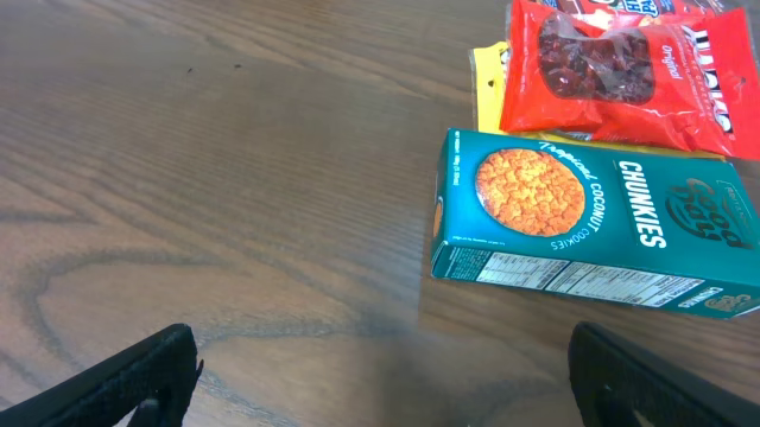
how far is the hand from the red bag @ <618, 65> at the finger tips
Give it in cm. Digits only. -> 24.7
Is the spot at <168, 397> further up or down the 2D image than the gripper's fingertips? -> down
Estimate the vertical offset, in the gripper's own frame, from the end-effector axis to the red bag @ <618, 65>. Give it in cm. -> 5.5 up
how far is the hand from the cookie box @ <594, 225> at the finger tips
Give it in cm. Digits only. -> 14.3
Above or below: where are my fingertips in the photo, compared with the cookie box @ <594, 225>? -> below
